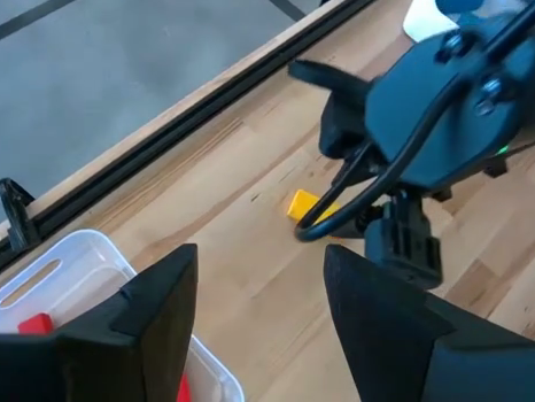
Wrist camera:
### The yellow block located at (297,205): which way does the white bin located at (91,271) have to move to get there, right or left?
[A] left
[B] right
B

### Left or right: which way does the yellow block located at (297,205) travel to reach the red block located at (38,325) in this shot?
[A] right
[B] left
B

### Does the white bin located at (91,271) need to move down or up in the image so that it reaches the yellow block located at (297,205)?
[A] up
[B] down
A

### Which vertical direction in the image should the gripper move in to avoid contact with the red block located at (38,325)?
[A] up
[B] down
A

